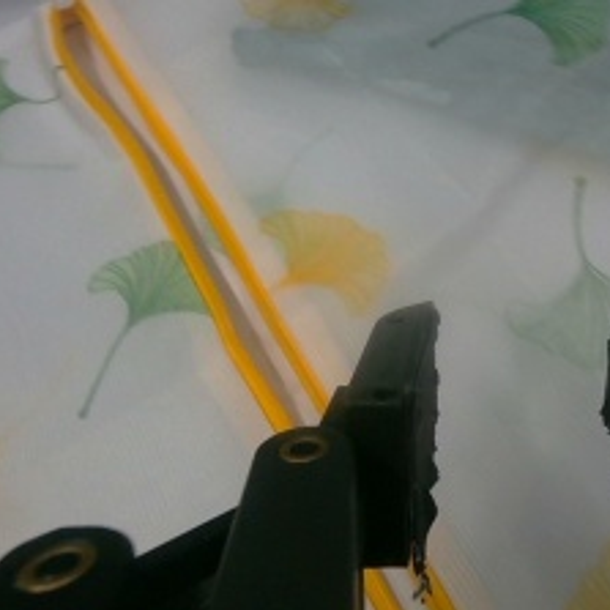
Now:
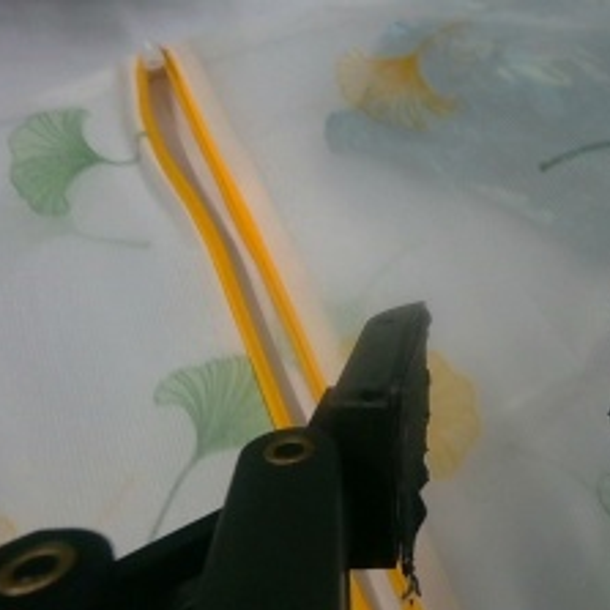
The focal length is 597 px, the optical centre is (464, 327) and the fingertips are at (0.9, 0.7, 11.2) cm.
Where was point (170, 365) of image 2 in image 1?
[101, 259]
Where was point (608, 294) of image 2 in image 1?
[508, 152]
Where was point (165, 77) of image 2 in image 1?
[80, 22]
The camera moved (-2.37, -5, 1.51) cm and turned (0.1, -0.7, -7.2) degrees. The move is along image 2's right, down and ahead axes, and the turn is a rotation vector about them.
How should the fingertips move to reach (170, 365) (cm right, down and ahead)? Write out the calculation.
Match in image 1: (101, 259)
Lens distortion: small
With the camera's turn undone = (101, 259) rotated by (-0.1, 0.7, 7.2) degrees = (122, 216)
Shift in y = 216 - 365 = -149 px
Pixels from centre = 216 - 327 = -111 px
Depth = (focal length × move down - pixels from centre × move ahead) / shift = (597 × (-5) - (-111) × 1.51) / (-149) = (-2985 - (-167.61)) / (-149) = -2817.39 / (-149) = 18.9 cm
Right of the camera = (x - centre x) × depth / focal length = (170 - 464) × 18.9 / 597 = -9.3 cm
Down from the camera = (y - centre y) × depth / focal length = (365 - 327) × 18.9 / 597 = 1.2 cm
Offset = (right, down, depth) - fingertips = (-9.3, 1.2, 18.9) - (0.9, 0.7, 11.2) = (-10.2, 0.5, 7.7) cm
If I closed now, would that point be between the fingertips? no
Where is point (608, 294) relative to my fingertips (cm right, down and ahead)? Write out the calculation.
Match in image 1: (508, 152)
Lens distortion: small
With the camera's turn undone = (508, 152) rotated by (-0.1, 0.7, 7.2) degrees = (537, 160)
Shift in y = 160 - 294 = -134 px
Pixels from centre = 160 - 327 = -167 px
Depth = (focal length × move down - pixels from centre × move ahead) / shift = (597 × (-5) - (-167) × 1.51) / (-134) = (-2985 - (-252.17)) / (-134) = -2732.83 / (-134) = 20.4 cm
Right of the camera = (x - centre x) × depth / focal length = (608 - 464) × 20.4 / 597 = 4.9 cm
Down from the camera = (y - centre y) × depth / focal length = (294 - 327) × 20.4 / 597 = -1.1 cm
Offset = (right, down, depth) - fingertips = (4.9, -1.1, 20.4) - (0.9, 0.7, 11.2) = (4.0, -1.8, 9.2) cm
If I closed now, would that point be between the fingertips? no
